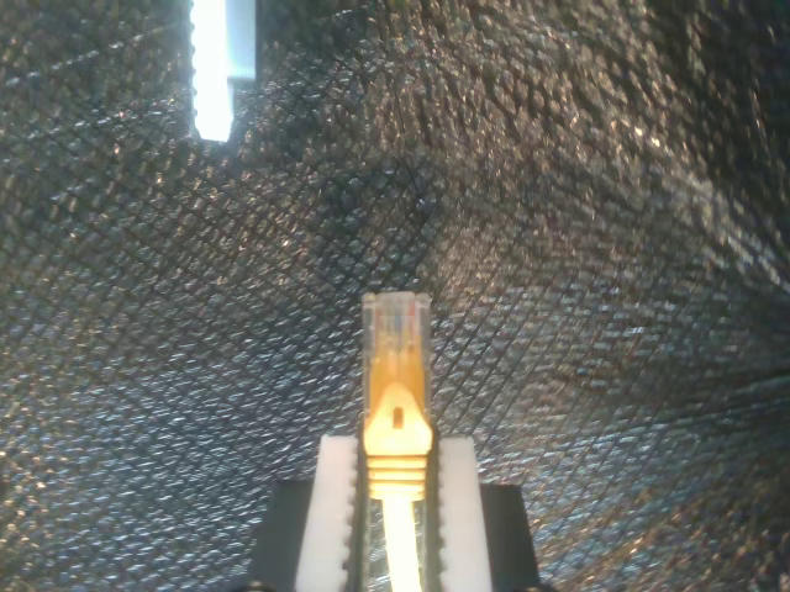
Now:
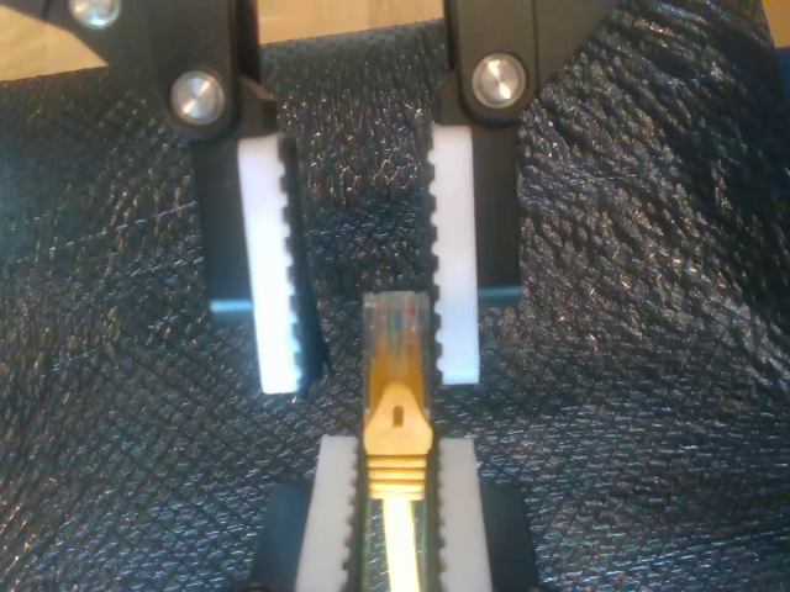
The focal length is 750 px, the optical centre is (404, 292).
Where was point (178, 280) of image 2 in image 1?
[88, 147]
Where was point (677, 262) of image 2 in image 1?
[639, 132]
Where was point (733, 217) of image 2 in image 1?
[706, 82]
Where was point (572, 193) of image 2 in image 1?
[529, 49]
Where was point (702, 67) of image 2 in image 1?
out of view
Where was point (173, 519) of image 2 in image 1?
[100, 403]
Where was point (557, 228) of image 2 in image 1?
[512, 92]
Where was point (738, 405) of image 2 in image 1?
[691, 287]
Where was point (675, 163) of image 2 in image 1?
[647, 17]
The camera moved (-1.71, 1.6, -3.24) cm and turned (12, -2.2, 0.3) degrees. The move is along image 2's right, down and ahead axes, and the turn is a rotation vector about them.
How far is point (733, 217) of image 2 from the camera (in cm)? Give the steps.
Match in image 1: (706, 82)
Lens distortion: small
Without the rotation = (706, 82) rotated by (-12, 2.2, -0.3) degrees = (728, 241)
Disparity in y = 241 − 217 = 24 px
Pixels from centre = 241 − 292 = -51 px
Depth = (focal length × move down − pixels from centre × move ahead) ÷ disparity = (750 × 1.6 − (-51) × (-3.24)) ÷ 24 = (1200 − 165.24) ÷ 24 = 1034.76 ÷ 24 = 43.1 cm
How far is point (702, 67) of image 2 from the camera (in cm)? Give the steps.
Match in image 1: out of view, so can't triangulate
Depth ≈ 45.6 cm
